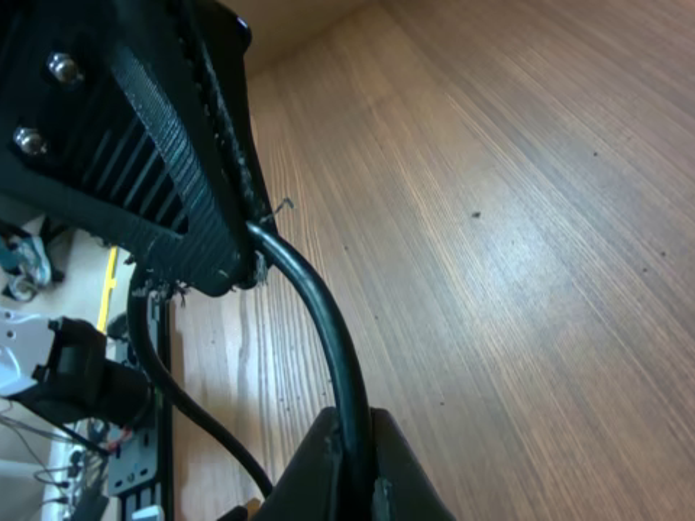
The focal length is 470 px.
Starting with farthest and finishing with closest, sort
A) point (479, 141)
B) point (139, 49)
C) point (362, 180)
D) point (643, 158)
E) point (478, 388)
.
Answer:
point (362, 180) > point (479, 141) > point (643, 158) > point (478, 388) > point (139, 49)

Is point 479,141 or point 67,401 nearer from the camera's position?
point 67,401

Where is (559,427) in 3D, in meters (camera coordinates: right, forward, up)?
(0.168, 0.365, -0.132)

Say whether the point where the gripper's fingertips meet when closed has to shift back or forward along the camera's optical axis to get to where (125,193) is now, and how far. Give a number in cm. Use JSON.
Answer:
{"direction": "forward", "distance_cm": 1.9}

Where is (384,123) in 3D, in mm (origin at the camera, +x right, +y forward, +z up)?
(50, 629, 184)

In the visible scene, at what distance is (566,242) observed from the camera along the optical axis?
436 millimetres

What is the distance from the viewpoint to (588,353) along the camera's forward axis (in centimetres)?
38.2

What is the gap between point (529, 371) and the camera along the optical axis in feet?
1.300

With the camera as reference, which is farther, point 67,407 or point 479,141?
point 479,141

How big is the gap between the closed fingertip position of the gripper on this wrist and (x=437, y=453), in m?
0.336

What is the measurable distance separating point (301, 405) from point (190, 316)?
22.4 centimetres

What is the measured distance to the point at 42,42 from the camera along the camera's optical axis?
0.106 meters

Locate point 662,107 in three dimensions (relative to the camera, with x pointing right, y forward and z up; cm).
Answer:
(31.7, 46.0, 15.4)

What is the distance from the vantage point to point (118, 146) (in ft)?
0.359

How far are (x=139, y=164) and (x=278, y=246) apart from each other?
0.039 meters

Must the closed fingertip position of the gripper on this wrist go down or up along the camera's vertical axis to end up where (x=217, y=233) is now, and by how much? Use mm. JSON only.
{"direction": "up", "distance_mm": 40}

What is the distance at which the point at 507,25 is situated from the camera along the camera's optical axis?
618mm

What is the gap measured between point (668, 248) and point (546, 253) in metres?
0.098

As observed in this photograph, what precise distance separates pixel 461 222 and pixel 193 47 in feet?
1.363

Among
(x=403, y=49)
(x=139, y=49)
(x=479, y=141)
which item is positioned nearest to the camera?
(x=139, y=49)

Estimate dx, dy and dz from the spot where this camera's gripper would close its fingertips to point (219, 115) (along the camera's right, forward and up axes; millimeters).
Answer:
(-32, 17, 69)

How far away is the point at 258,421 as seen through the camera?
0.491m

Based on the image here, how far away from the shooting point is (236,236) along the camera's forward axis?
10.2 centimetres

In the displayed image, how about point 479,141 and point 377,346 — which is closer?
point 377,346

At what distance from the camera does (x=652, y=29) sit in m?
0.511

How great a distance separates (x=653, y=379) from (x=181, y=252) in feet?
1.240

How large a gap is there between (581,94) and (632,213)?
0.545 ft
